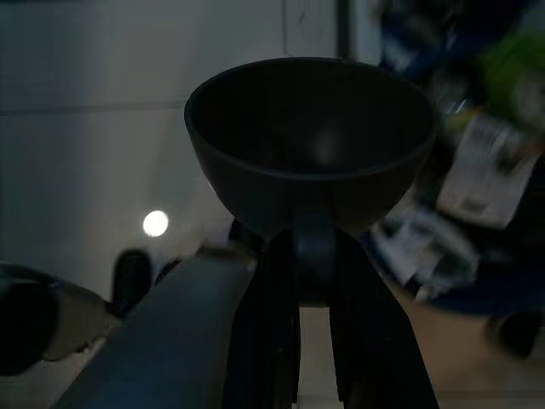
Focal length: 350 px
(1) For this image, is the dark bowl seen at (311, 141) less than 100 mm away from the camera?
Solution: No.
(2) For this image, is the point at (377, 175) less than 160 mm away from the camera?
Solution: Yes.
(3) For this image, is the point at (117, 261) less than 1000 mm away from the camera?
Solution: Yes.
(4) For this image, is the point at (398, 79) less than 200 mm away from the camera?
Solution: Yes.
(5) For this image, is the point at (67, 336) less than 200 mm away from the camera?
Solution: No.
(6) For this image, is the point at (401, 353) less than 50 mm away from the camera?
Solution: No.
